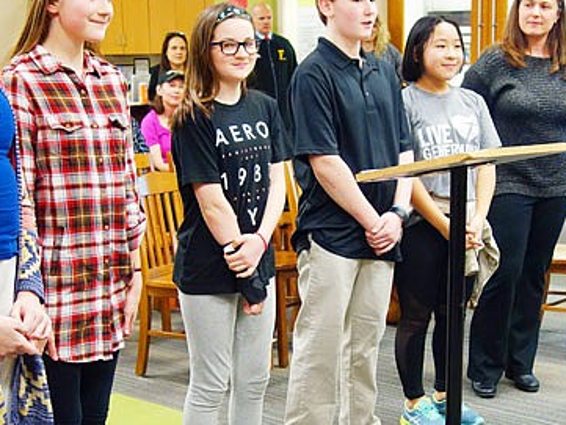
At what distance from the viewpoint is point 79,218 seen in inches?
79.1

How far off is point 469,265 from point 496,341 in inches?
21.3

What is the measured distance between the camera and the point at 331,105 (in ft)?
8.94

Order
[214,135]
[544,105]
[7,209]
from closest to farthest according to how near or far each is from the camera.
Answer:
[7,209], [214,135], [544,105]

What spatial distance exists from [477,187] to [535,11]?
0.68m

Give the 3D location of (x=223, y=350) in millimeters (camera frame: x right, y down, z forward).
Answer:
(-150, 348, 2486)

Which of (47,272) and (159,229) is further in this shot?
(159,229)

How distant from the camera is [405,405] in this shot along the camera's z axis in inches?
133

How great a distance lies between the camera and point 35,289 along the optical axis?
183cm

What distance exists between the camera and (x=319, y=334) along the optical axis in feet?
9.25

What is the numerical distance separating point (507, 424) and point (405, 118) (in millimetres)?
1186

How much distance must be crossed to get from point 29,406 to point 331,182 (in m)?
1.17

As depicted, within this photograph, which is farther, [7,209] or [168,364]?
[168,364]

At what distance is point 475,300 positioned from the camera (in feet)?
11.1

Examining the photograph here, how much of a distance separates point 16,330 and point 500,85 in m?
2.31

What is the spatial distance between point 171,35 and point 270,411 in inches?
128

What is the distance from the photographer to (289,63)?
6.70 metres

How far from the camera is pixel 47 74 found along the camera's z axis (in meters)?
2.00

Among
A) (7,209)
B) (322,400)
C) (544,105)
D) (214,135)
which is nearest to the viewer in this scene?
(7,209)

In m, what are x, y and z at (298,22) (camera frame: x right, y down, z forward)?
(0.12, -1.48, 7.73)

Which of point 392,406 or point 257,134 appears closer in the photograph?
point 257,134

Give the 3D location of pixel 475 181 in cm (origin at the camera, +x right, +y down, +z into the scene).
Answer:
(68, -11, 349)

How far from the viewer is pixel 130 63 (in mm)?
9399
